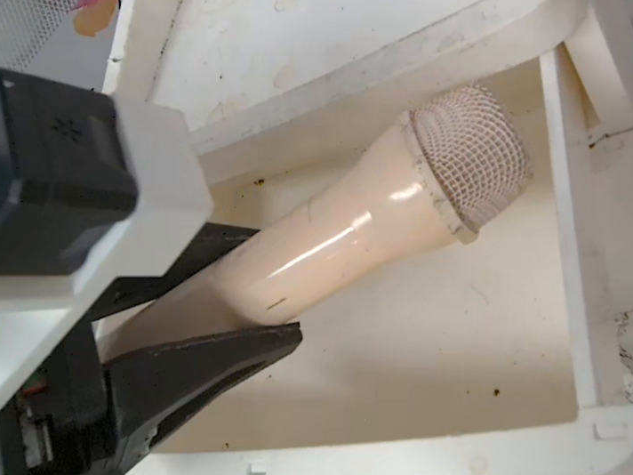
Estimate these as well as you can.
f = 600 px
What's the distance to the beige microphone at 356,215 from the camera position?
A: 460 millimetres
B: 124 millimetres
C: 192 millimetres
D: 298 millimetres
C
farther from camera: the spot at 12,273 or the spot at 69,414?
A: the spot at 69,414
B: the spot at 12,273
A
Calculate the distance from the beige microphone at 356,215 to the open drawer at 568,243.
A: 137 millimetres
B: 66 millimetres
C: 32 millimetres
B
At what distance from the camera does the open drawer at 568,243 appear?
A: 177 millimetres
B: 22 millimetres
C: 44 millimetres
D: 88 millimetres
A
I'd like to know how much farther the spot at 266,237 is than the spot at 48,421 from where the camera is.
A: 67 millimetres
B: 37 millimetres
B
